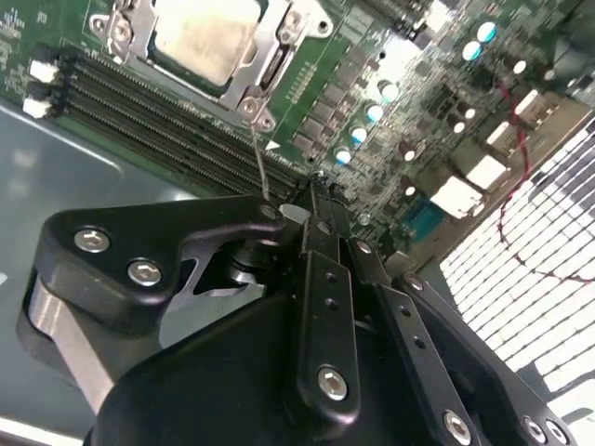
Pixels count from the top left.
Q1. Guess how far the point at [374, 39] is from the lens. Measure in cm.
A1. Estimated at 17.7 cm.

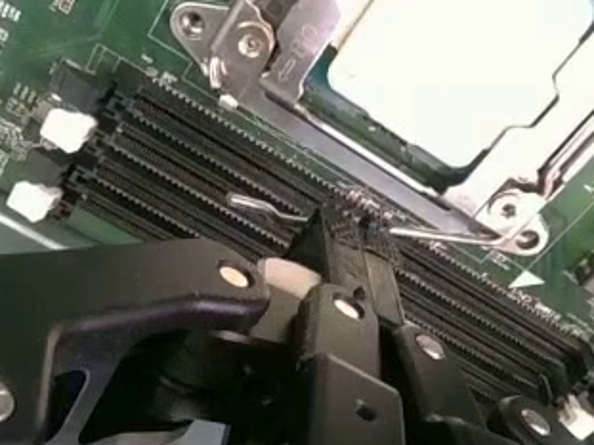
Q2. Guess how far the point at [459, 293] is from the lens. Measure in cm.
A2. Estimated at 19.3 cm.

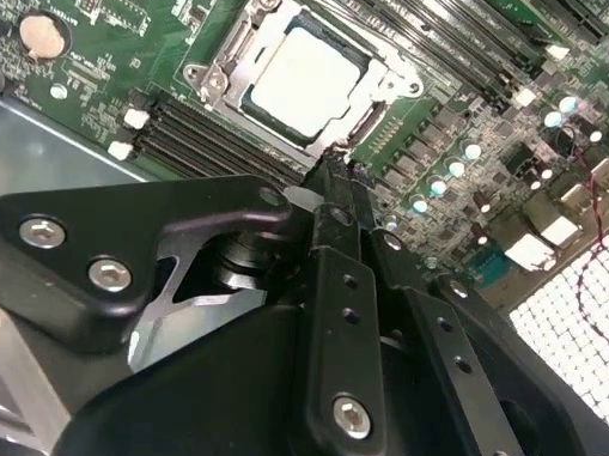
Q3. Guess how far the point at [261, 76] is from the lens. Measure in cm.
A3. Estimated at 22.2 cm.

